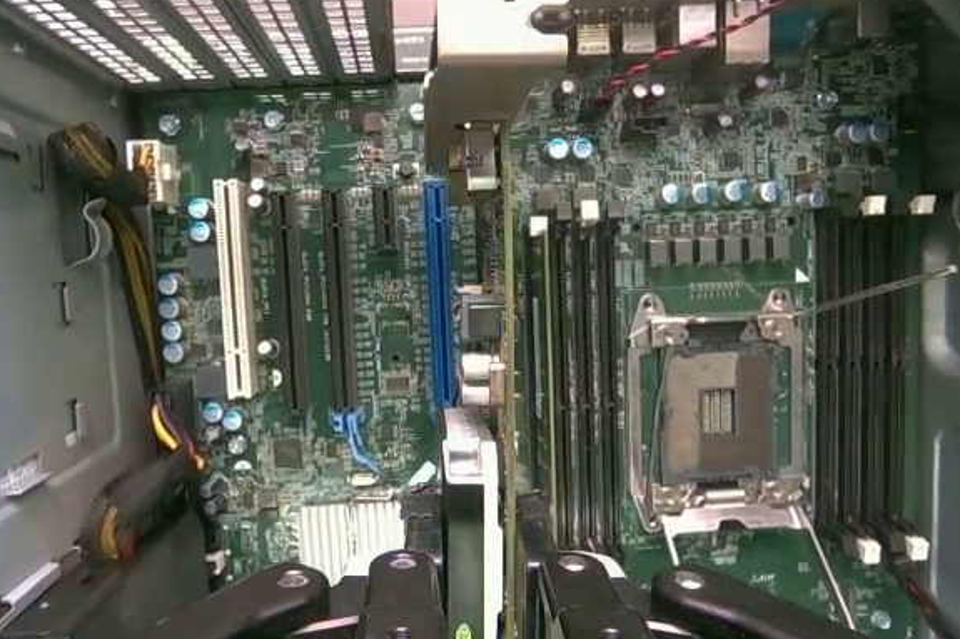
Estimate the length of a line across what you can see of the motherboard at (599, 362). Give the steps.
Actual size ≈ 30.4 cm
Opposite edges: (197, 400), (914, 334)
Apparent size = √((914 - 197)² + (400 - 334)²) = 720 px
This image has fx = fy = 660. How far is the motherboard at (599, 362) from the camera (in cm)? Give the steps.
Depth = focal length · actual size / apparent size = 660 · 30.4 / 720 = 27.9 cm
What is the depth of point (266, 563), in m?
0.277
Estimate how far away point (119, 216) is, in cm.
23.4
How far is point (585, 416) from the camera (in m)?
0.273
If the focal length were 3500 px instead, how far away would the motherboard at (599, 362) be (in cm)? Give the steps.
Depth = focal length · actual size / apparent size = 3500 · 30.4 / 720 = 147.8 cm
